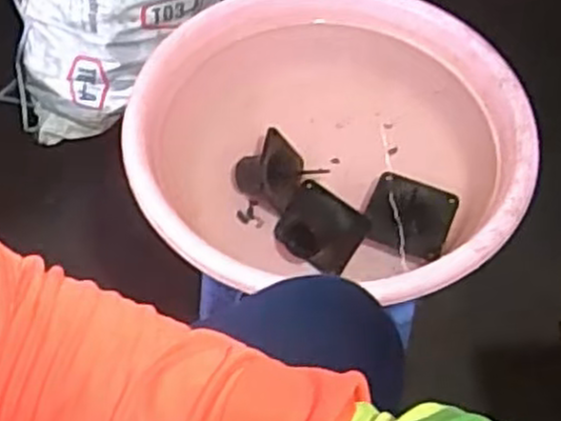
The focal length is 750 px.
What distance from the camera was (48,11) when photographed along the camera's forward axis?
1.300 meters

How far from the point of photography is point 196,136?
0.857m

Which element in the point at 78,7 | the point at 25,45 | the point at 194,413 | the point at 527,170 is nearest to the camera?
the point at 194,413

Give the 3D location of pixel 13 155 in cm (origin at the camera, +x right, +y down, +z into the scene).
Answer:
(-51.8, -10.6, 146.4)

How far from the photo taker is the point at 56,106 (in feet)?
4.728

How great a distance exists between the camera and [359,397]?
1.055 ft

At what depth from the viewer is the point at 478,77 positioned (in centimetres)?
87.1

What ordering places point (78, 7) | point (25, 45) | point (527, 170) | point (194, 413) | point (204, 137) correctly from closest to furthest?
point (194, 413) < point (527, 170) < point (204, 137) < point (78, 7) < point (25, 45)

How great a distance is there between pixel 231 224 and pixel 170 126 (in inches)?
5.13

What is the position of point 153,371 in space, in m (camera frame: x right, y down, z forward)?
(-0.056, 0.071, 0.333)

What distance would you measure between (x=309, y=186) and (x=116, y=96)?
705 millimetres

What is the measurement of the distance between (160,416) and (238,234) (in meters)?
0.516

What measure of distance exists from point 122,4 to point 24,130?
1.214ft

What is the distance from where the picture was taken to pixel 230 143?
0.872m

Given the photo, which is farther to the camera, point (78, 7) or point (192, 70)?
point (78, 7)

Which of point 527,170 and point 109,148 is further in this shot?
point 109,148

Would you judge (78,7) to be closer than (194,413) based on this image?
No

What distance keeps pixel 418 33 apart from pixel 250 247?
332 mm

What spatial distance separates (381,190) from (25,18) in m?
0.814

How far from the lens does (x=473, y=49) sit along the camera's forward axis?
0.883 meters

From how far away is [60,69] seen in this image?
137.5 centimetres

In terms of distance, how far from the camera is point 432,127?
35.06 inches

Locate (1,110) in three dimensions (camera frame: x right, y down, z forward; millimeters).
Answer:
(-559, -199, 1508)
